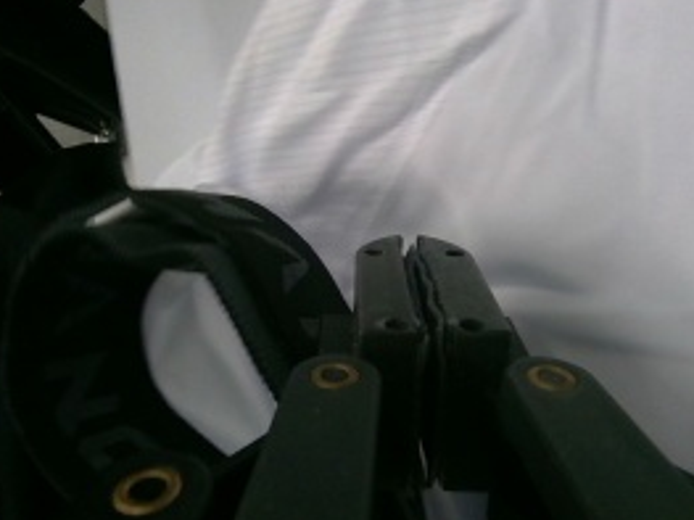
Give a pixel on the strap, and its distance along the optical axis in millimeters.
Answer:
(75,357), 182 millimeters

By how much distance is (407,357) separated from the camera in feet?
0.251

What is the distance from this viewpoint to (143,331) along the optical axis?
0.631 ft

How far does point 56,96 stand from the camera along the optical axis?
1.289 metres

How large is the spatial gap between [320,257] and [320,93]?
0.047 m

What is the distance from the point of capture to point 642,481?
52 mm

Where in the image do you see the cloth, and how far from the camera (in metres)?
[647, 122], 0.112 metres

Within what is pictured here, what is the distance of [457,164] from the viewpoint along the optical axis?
0.136 m

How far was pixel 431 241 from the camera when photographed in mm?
130

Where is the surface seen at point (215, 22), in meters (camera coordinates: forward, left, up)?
(0.204, 0.048, 0.086)

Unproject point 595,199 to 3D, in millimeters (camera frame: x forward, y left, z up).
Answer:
(116, -50, 12)

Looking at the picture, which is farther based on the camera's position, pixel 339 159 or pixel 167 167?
pixel 167 167

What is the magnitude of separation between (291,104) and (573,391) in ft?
0.401

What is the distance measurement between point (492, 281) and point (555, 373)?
5.8cm

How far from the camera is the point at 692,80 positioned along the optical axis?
0.108 metres

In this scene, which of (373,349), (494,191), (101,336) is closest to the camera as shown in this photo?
(373,349)

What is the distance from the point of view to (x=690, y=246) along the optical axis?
4.11 inches

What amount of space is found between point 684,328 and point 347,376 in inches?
2.71

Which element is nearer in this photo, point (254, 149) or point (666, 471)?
point (666, 471)
